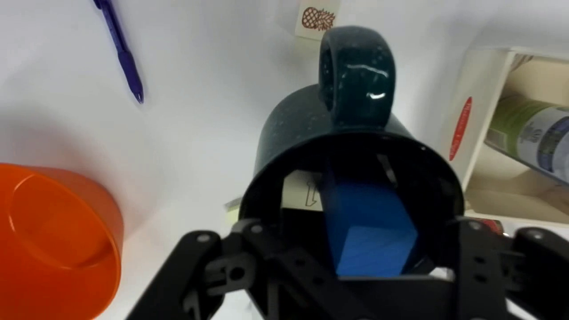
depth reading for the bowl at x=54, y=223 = 35.3cm
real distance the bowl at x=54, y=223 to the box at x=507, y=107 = 46.3cm
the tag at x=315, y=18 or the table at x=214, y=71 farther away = The table
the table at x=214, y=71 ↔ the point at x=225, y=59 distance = 1.5cm
